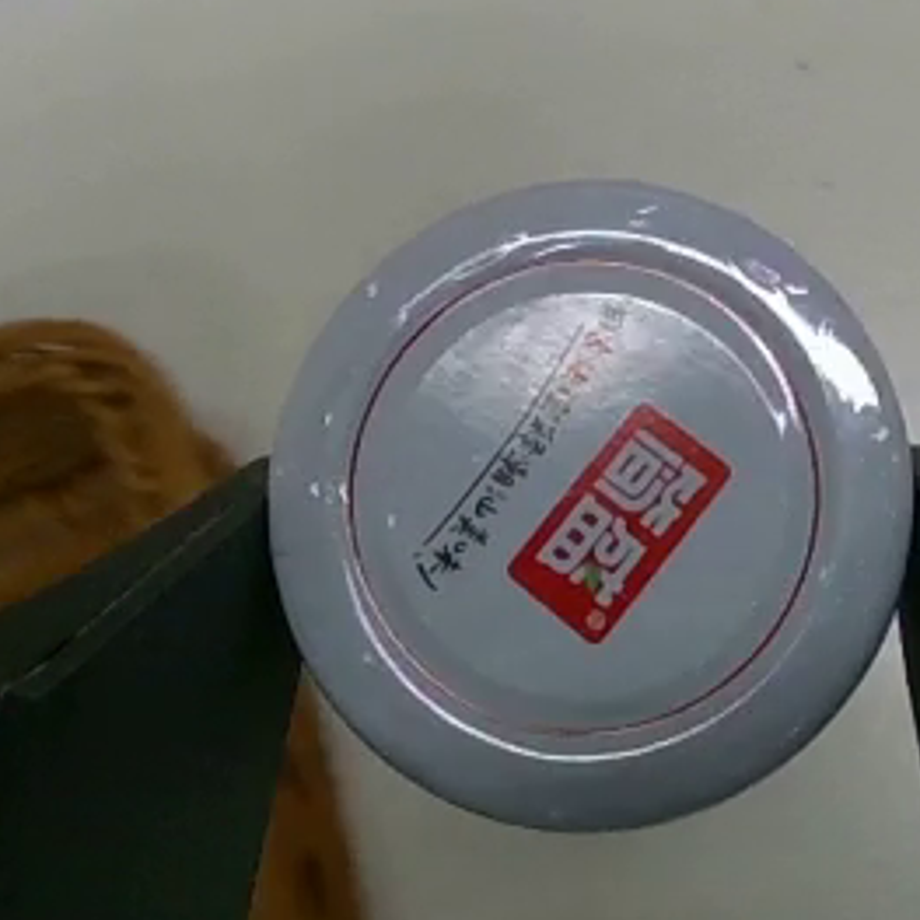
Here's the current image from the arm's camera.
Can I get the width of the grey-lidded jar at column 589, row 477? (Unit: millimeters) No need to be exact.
Somewhere near 60 millimetres.
